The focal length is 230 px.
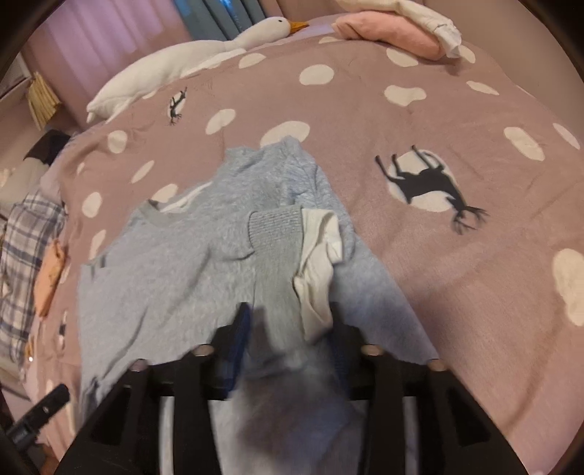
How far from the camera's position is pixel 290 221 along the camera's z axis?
12.9 centimetres

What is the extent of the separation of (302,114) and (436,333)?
0.966 ft

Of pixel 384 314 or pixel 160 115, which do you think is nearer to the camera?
pixel 384 314

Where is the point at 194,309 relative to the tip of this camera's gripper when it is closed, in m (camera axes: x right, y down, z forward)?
(-0.066, 0.003, 0.008)

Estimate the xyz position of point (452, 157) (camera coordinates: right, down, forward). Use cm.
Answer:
(14.9, -8.5, 15.5)

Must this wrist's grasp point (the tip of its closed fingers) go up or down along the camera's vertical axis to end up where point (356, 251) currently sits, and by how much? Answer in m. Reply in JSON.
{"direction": "up", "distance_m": 0.035}

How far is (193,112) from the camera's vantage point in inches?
14.56

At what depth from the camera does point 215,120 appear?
347mm

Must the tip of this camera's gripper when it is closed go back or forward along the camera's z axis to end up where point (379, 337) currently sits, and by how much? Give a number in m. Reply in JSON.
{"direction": "back", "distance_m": 0.023}

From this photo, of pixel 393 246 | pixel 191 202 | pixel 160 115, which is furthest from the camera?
pixel 160 115

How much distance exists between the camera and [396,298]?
0.373 ft

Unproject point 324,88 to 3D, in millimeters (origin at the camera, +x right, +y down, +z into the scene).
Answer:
(53, -257, 288)

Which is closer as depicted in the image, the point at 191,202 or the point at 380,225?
the point at 380,225

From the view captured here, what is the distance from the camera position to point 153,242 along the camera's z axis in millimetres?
229

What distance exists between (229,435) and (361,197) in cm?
19.2

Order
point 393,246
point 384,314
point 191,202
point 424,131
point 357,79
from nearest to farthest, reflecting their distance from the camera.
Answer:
point 384,314, point 393,246, point 424,131, point 191,202, point 357,79

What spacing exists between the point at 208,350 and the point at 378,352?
0.066 metres

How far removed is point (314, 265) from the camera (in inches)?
4.44

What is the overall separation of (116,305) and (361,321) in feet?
0.701

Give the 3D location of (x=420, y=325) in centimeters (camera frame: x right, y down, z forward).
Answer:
(7.1, 4.1, 10.4)

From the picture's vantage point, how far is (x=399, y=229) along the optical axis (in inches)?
5.51

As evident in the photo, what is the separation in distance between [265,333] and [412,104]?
303 mm

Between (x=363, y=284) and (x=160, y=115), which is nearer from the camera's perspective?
(x=363, y=284)

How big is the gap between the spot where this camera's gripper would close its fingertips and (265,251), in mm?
39

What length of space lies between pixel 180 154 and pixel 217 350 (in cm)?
37.2

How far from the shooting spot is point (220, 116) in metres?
0.347

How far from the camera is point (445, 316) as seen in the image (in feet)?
0.336
